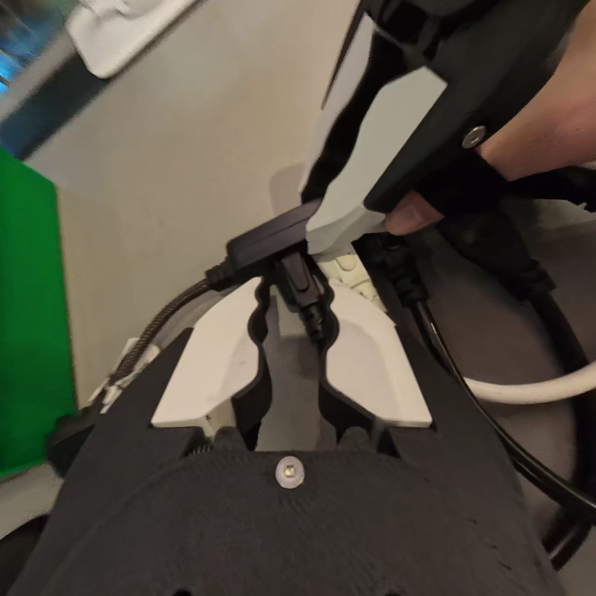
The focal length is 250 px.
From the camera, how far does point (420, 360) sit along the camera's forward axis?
7.9 cm

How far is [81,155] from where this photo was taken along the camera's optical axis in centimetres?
28.3

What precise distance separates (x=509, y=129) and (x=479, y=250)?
61 millimetres

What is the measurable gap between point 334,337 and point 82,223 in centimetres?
30.3

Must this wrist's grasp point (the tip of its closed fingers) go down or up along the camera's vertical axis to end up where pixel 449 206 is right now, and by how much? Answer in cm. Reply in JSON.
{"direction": "up", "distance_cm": 2.8}

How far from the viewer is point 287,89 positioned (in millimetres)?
222

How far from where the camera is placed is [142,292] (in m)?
0.22

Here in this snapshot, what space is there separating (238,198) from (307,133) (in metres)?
0.08

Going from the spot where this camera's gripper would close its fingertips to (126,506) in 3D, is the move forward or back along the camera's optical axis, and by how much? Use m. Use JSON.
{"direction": "back", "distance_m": 0.099}

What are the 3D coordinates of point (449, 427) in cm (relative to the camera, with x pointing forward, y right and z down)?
(6.1, 3.7, 3.2)

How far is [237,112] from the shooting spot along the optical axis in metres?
0.23

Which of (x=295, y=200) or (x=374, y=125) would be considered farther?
(x=295, y=200)

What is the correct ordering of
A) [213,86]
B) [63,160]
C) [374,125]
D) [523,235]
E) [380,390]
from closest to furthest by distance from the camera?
1. [380,390]
2. [374,125]
3. [523,235]
4. [213,86]
5. [63,160]

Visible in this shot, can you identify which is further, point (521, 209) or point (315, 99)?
point (315, 99)

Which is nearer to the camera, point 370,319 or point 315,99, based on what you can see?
point 370,319

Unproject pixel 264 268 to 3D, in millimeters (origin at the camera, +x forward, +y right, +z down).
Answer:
(159, -21, -18)

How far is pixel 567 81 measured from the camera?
7.2cm

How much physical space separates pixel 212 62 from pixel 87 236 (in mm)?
219

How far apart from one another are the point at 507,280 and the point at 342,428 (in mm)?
128

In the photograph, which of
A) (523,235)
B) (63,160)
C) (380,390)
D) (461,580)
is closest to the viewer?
(461,580)

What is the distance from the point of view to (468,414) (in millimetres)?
64

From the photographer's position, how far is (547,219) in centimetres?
14.7

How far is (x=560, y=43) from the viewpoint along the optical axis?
0.186ft

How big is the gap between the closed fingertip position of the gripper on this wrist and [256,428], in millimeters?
102

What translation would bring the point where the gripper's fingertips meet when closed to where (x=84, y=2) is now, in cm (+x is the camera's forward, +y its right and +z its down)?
(16.2, -26.1, -35.3)

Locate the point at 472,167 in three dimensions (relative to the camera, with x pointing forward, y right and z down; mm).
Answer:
(89, 62, -46)

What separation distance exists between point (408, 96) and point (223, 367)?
104 mm
